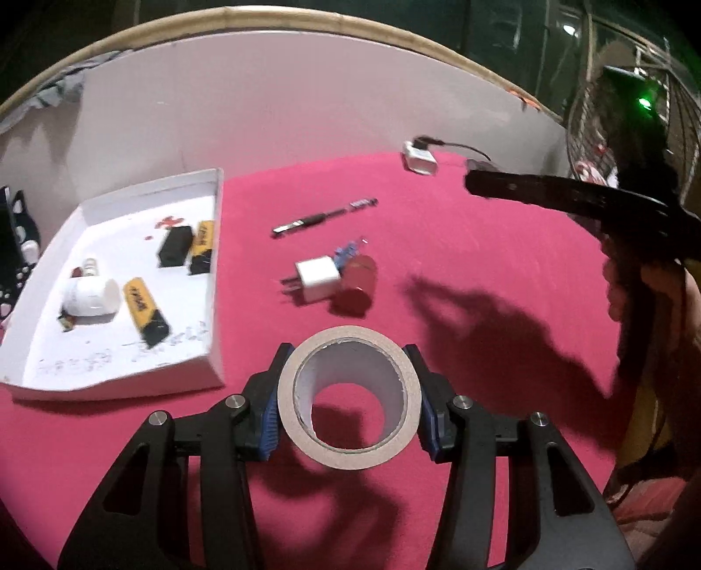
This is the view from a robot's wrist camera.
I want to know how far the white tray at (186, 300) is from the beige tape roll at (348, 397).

15.6 centimeters

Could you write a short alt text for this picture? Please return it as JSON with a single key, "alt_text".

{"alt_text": "A black gripper holds a roll of tape above a pink-covered table with a pen, a white plug adapter and a white tray of small items."}

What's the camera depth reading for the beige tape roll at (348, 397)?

16.4 centimeters

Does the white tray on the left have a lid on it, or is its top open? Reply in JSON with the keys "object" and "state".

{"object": "white tray", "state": "open"}

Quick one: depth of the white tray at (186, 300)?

20.3 centimeters

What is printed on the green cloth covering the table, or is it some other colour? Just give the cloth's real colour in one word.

Pink

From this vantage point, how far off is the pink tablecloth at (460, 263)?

27.2 centimeters

